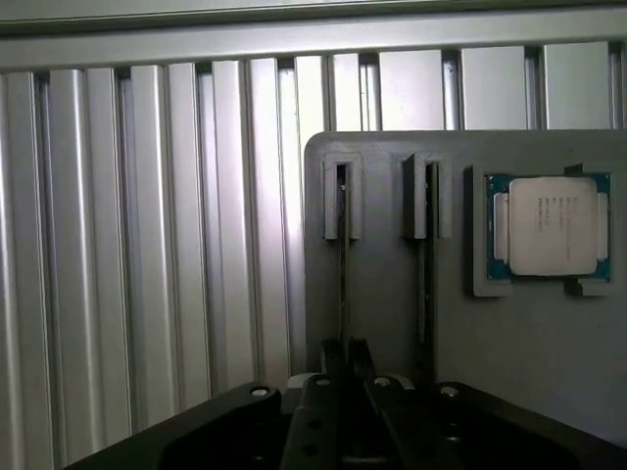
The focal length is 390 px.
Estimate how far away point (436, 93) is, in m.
0.181
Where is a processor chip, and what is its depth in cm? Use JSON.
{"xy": [554, 210], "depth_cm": 15.9}
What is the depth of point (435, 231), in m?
0.150
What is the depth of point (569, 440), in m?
0.078
